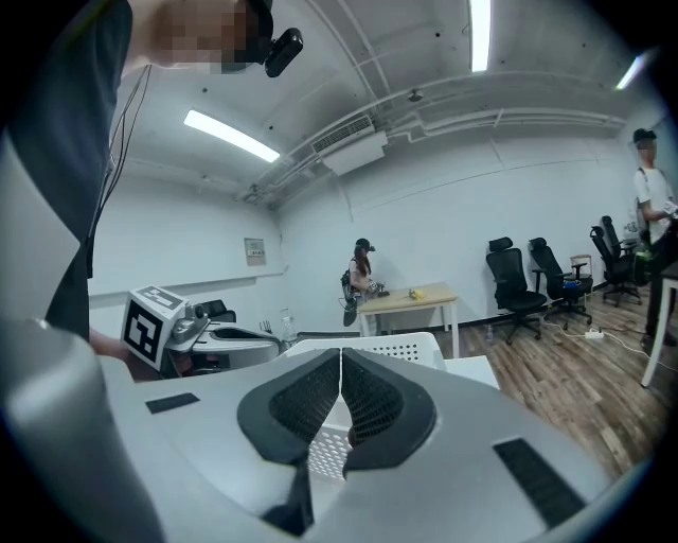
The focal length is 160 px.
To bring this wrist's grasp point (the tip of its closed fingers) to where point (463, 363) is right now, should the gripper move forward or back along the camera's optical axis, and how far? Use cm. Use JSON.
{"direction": "forward", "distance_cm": 32.6}

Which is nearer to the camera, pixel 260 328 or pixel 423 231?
pixel 423 231

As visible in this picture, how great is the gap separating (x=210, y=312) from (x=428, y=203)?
3205mm

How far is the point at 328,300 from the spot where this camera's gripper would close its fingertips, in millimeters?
2993

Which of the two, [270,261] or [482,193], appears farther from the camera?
[270,261]

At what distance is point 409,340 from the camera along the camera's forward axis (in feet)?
1.118

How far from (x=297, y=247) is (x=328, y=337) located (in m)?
1.959

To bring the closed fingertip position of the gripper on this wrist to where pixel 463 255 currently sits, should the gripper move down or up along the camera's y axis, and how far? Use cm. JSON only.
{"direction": "up", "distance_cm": 26.8}

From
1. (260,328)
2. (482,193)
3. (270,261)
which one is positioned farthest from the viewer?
(270,261)

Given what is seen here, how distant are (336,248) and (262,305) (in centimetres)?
181.8

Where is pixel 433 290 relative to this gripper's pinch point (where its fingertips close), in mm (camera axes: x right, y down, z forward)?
(1131, 183, 1652)

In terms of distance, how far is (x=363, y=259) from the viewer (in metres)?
2.086

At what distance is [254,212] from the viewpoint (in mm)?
3064

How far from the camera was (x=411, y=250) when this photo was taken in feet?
7.502

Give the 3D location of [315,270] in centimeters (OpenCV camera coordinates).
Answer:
(-48.6, 1.2, 314.1)

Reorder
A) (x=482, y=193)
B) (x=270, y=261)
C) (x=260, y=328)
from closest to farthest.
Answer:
(x=482, y=193), (x=260, y=328), (x=270, y=261)

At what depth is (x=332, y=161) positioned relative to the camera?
7.109ft

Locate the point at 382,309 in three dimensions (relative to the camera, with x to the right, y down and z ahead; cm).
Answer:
(43.3, 39.0, 156.0)

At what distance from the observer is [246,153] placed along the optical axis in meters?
2.000

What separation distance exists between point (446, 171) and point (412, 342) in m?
2.691

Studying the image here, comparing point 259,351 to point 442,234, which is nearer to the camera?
point 259,351

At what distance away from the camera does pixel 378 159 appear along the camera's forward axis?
239.1 cm

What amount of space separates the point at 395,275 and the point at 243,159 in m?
3.110

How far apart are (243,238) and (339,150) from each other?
2277 mm

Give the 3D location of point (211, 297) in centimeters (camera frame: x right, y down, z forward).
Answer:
(-204.0, 43.1, 214.2)

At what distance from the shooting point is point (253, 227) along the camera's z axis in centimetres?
300.1

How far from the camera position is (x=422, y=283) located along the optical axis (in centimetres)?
224.2
